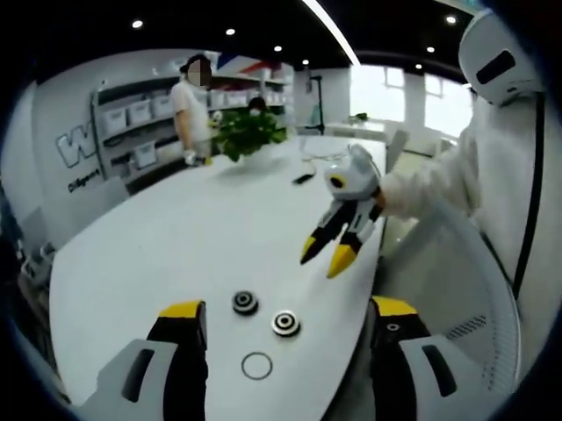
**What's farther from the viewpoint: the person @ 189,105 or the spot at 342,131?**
spot at 342,131

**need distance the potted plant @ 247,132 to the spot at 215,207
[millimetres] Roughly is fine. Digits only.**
377

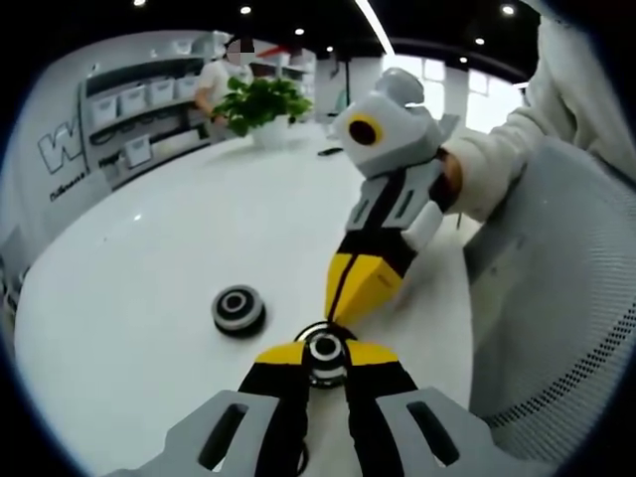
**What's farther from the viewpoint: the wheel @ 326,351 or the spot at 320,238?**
spot at 320,238

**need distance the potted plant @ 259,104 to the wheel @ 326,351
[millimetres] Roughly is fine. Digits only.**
746

